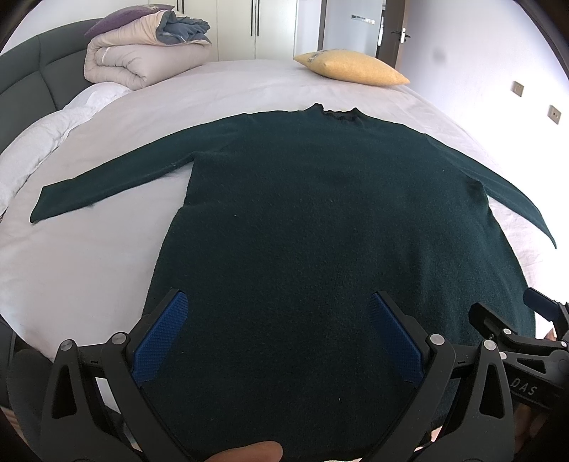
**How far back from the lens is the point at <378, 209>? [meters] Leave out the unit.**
0.267

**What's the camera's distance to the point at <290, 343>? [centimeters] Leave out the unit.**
16.2

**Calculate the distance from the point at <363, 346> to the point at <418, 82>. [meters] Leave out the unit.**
3.028

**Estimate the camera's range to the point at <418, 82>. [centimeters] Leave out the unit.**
185.5

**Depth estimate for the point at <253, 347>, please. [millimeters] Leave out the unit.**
160

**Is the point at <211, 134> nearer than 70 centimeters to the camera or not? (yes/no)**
yes

